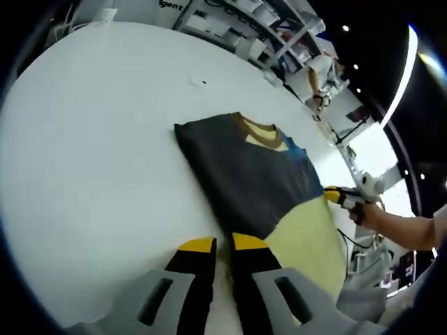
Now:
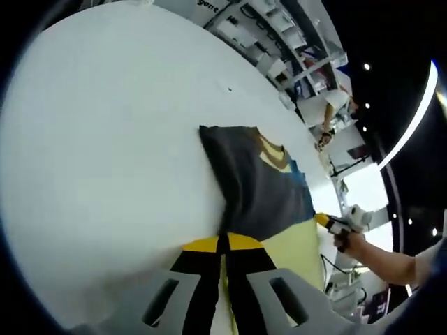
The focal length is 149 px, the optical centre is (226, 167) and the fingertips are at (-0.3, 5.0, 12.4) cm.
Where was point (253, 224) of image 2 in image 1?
[253, 215]
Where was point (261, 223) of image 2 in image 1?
[263, 211]
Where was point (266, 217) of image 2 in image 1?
[268, 202]
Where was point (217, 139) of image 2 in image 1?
[192, 135]
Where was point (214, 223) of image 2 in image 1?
[208, 219]
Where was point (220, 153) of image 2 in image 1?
[198, 148]
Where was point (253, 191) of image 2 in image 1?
[244, 180]
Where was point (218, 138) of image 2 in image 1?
[193, 133]
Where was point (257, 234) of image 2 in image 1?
[261, 227]
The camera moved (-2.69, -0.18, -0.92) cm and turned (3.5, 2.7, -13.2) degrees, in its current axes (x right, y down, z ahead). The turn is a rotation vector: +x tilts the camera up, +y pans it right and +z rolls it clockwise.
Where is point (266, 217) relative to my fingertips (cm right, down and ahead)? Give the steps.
Match in image 1: (268, 202)
Lens distortion: too large to triangulate
Depth by eye ~ 17.9 cm
Right of the camera ~ 5.2 cm
Down from the camera ~ 6.5 cm
Offset = (right, down, depth) - fingertips = (5.2, 6.5, 17.9) - (-0.3, 5.0, 12.4) = (5.5, 1.5, 5.5) cm
Between the fingers? no
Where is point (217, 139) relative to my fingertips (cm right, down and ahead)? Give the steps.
Match in image 1: (192, 135)
Lens distortion: small
Without the rotation = (192, 135) rotated by (-3.5, -2.7, 13.2) degrees = (192, 136)
Shift in x = 192 - 217 = -25 px
Pixels from centre = 192 - 226 = -34 px
Depth = (focal length * move right - pixels from centre * move ahead) / shift = (149 * (-2.69) - (-34) * (-0.92)) / (-25) = (-400.81 - 31.28) / (-25) = -432.09 / (-25) = 17.3 cm
Right of the camera = (x - centre x) * depth / focal length = (217 - 226) * 17.3 / 149 = -1.0 cm
Down from the camera = (y - centre y) * depth / focal length = (139 - 167) * 17.3 / 149 = -3.3 cm
Offset = (right, down, depth) - fingertips = (-1.0, -3.3, 17.3) - (-0.3, 5.0, 12.4) = (-0.7, -8.3, 4.9) cm
Between the fingers? no
